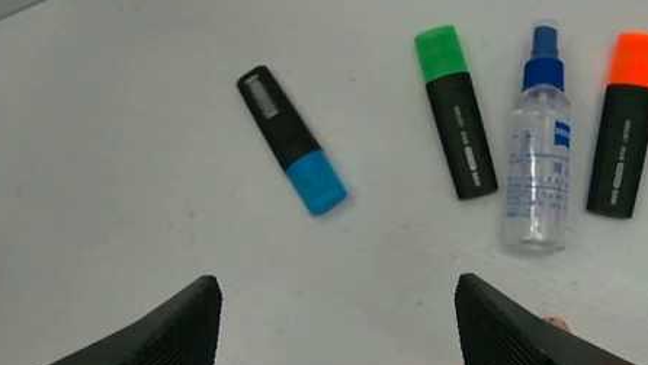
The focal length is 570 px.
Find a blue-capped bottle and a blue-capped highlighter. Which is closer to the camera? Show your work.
Blue-capped bottle: at (541, 146), depth: about 30.7 cm
Blue-capped highlighter: at (298, 153), depth: about 34.6 cm
Comparison: 30.7 < 34.6
Closer: blue-capped bottle
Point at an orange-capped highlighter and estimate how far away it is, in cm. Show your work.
Position in the image: (631, 96)
Edge pixels: (607, 215), (644, 34)
Apparent size = sqrt((644 - 607)^2 + (215 - 34)^2) = 185 px
Physical size: about 10.5 cm
Depth = focal length * physical size / apparent size = 570 * 10.5 / 185 = 32.4 cm
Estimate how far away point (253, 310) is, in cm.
34.8
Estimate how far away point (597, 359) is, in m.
0.089
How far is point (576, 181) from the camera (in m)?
0.326
